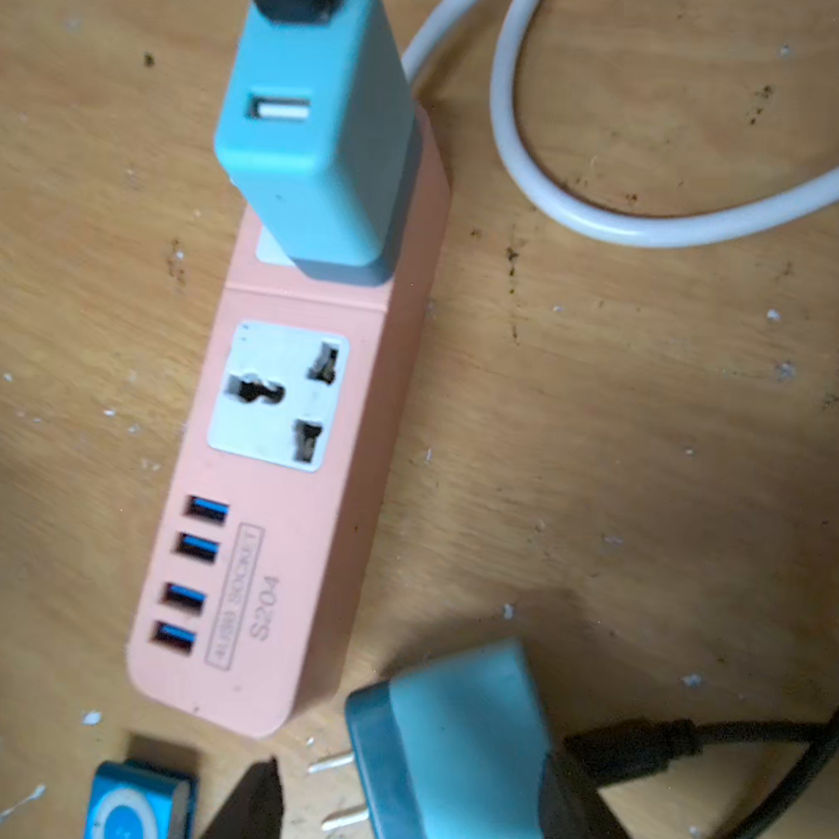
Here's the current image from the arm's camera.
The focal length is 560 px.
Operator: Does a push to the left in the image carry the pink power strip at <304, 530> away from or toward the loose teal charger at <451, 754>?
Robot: away from
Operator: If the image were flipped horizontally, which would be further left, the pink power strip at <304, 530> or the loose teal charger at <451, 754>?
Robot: the loose teal charger
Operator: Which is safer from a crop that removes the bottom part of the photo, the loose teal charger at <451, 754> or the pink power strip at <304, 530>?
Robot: the pink power strip
